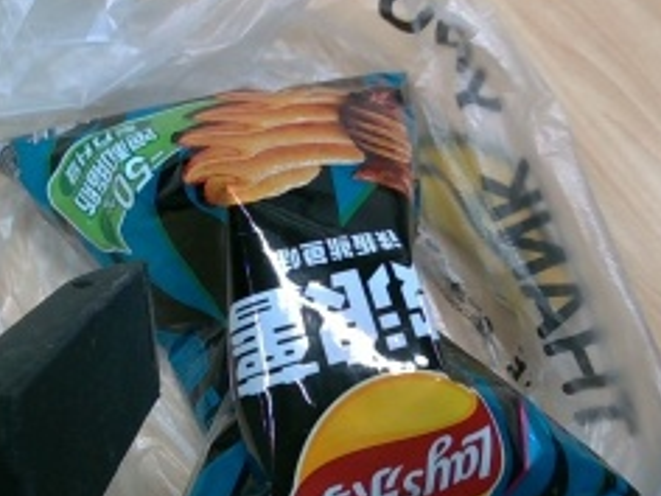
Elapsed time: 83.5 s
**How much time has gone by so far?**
83.5 seconds

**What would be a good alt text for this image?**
A Lay's snack packet in a clear plastic bag, seen close up beside a dark gripper part.

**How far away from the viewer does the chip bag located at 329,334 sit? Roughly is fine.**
Around 15 cm.

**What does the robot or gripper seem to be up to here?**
Probably bagging or unbagging a snack packet

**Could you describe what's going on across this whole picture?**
A shiny blue and black Lay's snack bag lies upside down from the camera's view, surrounded by a clear plastic bag with dark lettering on it. The bags rest on a light wood-grain surface. A dark, blocky gripper part pokes in from the left.

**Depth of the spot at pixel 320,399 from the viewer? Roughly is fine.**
Somewhere near 14 cm.

